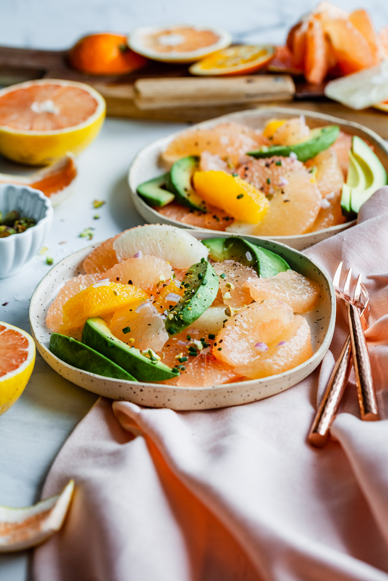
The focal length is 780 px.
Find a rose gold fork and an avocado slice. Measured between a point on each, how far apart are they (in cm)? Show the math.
Rose gold fork: at (335, 383), depth: about 51.5 cm
Avocado slice: at (124, 353), depth: about 51.5 cm
Offset in the image plane: about 14.1 cm
Depth offset = 51.5 - 51.5 = 0.0 cm
Straight-line distance = sqrt(offset in the image plane^2 + depth offset^2) = sqrt(14.1^2 + 0.0^2) = 14.1 cm
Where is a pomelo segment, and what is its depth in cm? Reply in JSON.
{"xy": [214, 142], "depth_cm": 76.2}
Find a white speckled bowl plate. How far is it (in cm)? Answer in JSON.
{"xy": [173, 391], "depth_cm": 50.4}
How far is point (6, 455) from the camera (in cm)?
50.3
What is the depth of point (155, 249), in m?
0.600
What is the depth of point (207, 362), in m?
0.523
